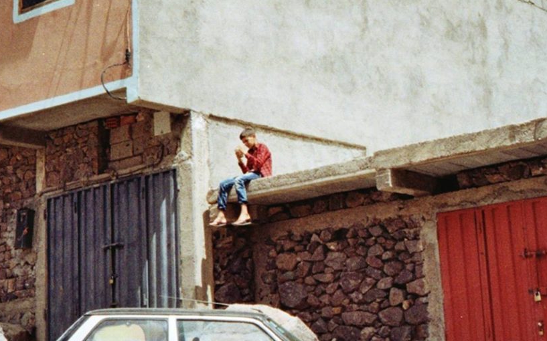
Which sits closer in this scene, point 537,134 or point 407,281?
point 537,134

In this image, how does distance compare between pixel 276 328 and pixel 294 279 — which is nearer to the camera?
pixel 276 328

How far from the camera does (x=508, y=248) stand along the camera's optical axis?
37.5ft

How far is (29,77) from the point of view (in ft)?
45.2

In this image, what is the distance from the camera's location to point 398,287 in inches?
480

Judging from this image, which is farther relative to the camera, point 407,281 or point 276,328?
point 407,281

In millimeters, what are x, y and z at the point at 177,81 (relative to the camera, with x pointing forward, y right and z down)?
(13104, -1224, -1135)

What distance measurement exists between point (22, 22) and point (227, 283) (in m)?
4.52

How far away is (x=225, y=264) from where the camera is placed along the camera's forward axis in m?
13.5

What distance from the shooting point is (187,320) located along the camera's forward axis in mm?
9061

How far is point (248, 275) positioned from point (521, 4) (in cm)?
887

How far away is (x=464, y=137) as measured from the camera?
10.7m

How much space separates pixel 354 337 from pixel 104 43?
15.8 feet

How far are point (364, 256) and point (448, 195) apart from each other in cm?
131

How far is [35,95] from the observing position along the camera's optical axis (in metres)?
13.7

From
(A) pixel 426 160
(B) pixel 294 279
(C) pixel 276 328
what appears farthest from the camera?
(B) pixel 294 279

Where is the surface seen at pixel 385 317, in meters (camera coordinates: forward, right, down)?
(12.23, 1.32, 1.74)

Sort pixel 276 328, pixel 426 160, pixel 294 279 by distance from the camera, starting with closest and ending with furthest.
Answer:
pixel 276 328 < pixel 426 160 < pixel 294 279

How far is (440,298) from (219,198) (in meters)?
2.99

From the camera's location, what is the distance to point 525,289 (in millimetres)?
11229

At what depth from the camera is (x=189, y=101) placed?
13222 mm

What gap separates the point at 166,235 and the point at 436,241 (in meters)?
3.49

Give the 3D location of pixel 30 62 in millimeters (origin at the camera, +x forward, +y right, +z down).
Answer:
(13792, -3249, -1445)
